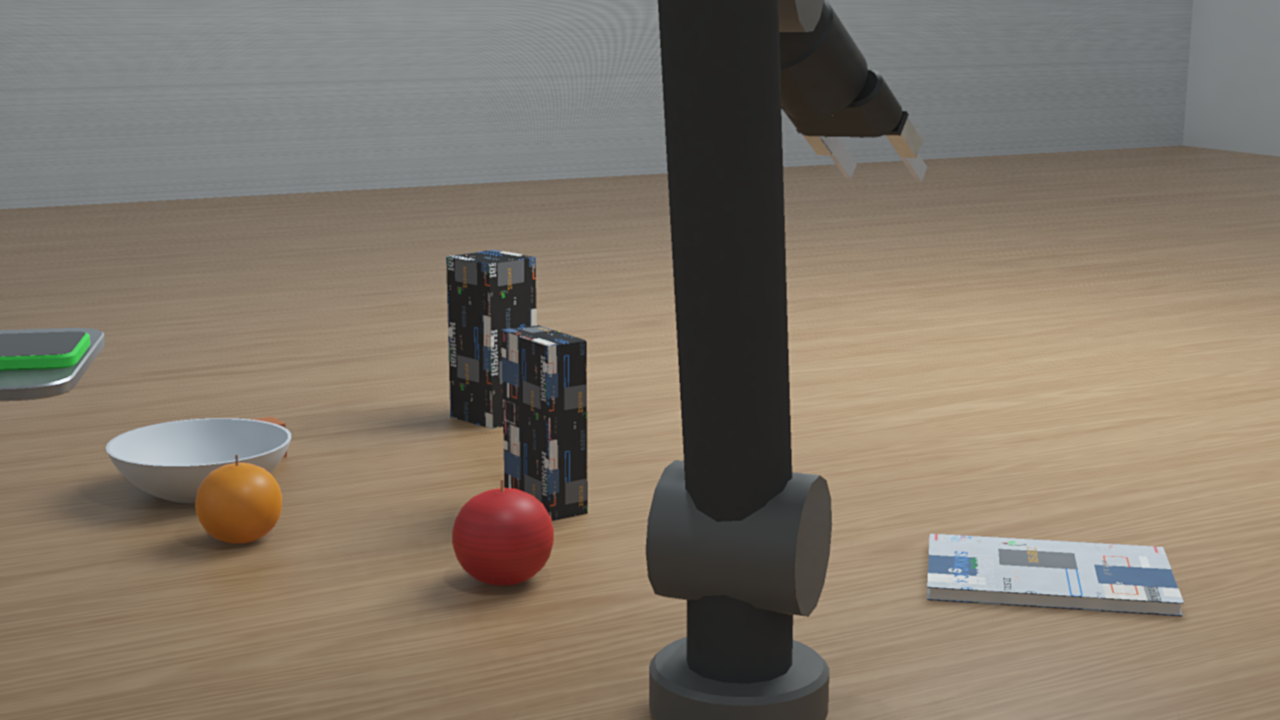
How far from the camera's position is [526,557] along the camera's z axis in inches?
52.04

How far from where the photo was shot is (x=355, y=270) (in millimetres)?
2861

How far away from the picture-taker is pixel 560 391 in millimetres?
1494

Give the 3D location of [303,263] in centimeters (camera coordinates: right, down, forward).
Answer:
(-59.4, -17.0, 293.4)

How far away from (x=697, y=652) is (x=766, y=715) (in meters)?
0.06

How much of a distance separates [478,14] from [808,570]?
125.24 inches

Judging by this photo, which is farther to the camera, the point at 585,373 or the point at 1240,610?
the point at 585,373

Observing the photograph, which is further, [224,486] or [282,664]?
[224,486]

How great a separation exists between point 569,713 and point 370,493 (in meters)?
0.54

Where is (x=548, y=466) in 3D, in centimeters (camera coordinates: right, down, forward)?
(-8.3, 9.6, 150.4)

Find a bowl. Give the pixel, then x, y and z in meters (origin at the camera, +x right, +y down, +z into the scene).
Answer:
[194, 450], at (-0.446, 0.091, 1.663)

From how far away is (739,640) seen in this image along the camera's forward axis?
1070 mm

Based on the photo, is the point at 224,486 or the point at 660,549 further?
the point at 224,486

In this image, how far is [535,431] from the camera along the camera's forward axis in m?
1.51

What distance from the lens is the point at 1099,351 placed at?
2224 mm

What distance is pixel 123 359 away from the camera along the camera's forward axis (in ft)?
7.14

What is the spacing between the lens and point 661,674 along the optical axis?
1.09 meters

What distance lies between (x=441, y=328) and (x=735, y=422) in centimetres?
139.7
